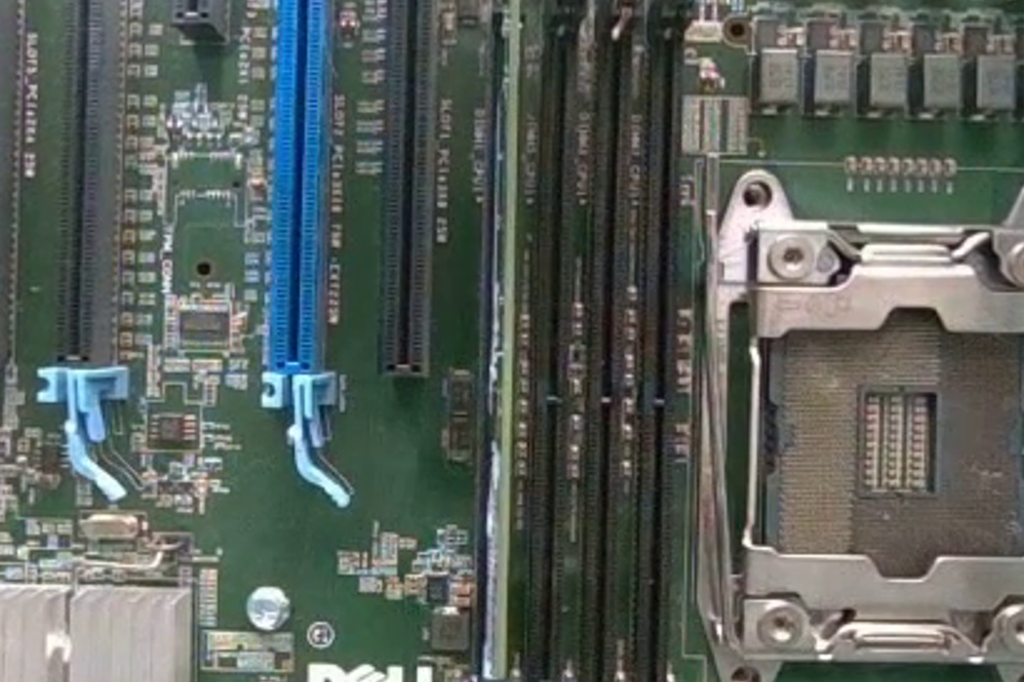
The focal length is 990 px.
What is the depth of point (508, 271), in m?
0.190
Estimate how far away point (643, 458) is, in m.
0.192
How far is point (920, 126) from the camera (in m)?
0.194
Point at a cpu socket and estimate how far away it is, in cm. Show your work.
Location: (902, 383)
Edges: (907, 661), (914, 229)
Size in the image = √((914 − 907)² + (661 − 229)²) = 432 px
Actual size ≈ 8.4 cm
Depth = focal length × actual size / size in the image = 990 × 8.4 / 432 = 19.2 cm
